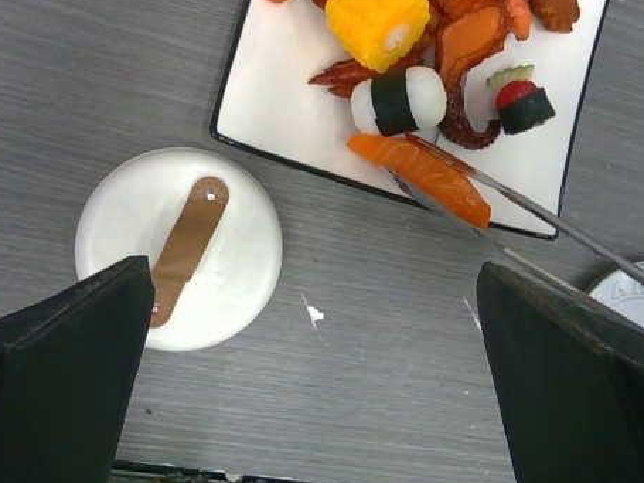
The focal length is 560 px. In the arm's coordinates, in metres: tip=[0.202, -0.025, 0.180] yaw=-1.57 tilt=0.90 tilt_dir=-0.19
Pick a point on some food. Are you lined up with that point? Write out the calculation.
Food: pixel (552, 0)
Where the gripper would land if it went straight down: (249, 238)
Offset right in the picture ≈ 0.177 m
Offset up in the picture ≈ 0.142 m
Picture right, in the arm's axes = (cos(yaw), sin(yaw)) = (cos(-1.57), sin(-1.57)) = (0.001, -1.000)
Picture up, in the arm's axes = (-sin(yaw), cos(yaw)) = (1.000, 0.001)
Move = offset right × picture right + offset up × picture up = 0.177 × (0.001, -1.000) + 0.142 × (1.000, 0.001) = (0.142, -0.177) m
Goal = tip + move = (0.202, -0.025) + (0.142, -0.177) = (0.344, -0.202) m
Distance to move = √(0.142² + (-0.177)²) = 0.227 m
Lined up (within 0.02 m)? 0.227 ≥ 0.02, so no
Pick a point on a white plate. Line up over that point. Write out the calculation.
White plate: pixel (275, 116)
Where the gripper would land if it went straight down: (249, 238)
Offset right in the picture ≈ 0.014 m
Offset up in the picture ≈ 0.066 m
Picture right, in the arm's axes = (cos(yaw), sin(yaw)) = (cos(-1.57), sin(-1.57)) = (0.001, -1.000)
Picture up, in the arm's axes = (-sin(yaw), cos(yaw)) = (1.000, 0.001)
Move = offset right × picture right + offset up × picture up = 0.014 × (0.001, -1.000) + 0.066 × (1.000, 0.001) = (0.066, -0.014) m
Goal = tip + move = (0.202, -0.025) + (0.066, -0.014) = (0.268, -0.039) m
Distance to move = √(0.066² + (-0.014)²) = 0.067 m
Lined up to begin with (within 0.02 m)? 0.067 ≥ 0.02, so no
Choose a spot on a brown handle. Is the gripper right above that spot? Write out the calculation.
Brown handle: pixel (197, 223)
Where the gripper would land if it went straight down: (249, 238)
Offset right in the picture ≈ -0.027 m
Offset up in the picture ≈ 0.009 m
Picture right, in the arm's axes = (cos(yaw), sin(yaw)) = (cos(-1.57), sin(-1.57)) = (0.001, -1.000)
Picture up, in the arm's axes = (-sin(yaw), cos(yaw)) = (1.000, 0.001)
Move = offset right × picture right + offset up × picture up = -0.027 × (0.001, -1.000) + 0.009 × (1.000, 0.001) = (0.009, 0.027) m
Goal = tip + move = (0.202, -0.025) + (0.009, 0.027) = (0.211, 0.002) m
Distance to move = √(0.009² + 0.027²) = 0.028 m
Lined up (within 0.02 m)? 0.028 ≥ 0.02, so no
